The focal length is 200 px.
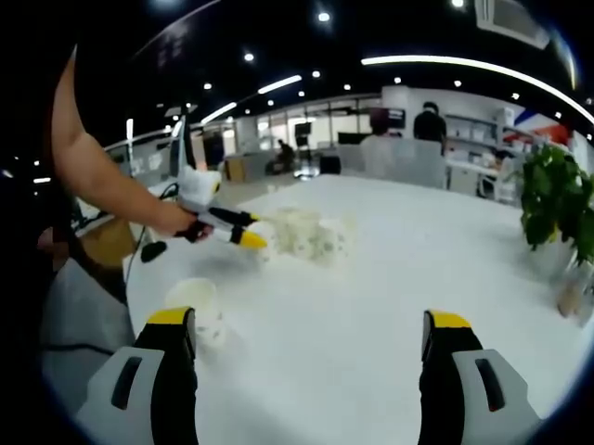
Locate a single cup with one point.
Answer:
(197, 311)

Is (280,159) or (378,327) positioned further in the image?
(280,159)

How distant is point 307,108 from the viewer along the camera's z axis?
5.275 metres

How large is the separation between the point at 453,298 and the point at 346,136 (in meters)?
5.410

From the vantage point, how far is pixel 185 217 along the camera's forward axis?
0.959ft

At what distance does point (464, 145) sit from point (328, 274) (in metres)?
4.983

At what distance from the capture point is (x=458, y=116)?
3016 mm

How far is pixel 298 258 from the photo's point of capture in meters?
0.410

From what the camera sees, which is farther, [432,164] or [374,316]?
[432,164]

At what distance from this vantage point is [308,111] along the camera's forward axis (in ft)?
17.417

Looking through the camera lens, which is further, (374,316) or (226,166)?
(226,166)

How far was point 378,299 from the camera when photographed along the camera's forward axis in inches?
11.05

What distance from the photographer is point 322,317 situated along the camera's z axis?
262 millimetres

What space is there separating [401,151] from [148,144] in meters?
6.426

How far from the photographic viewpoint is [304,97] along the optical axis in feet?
16.839

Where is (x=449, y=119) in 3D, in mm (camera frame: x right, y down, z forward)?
(3363, -2506, 3196)

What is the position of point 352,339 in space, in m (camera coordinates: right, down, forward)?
(0.059, 0.149, 0.221)

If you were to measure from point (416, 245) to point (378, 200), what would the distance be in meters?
0.346
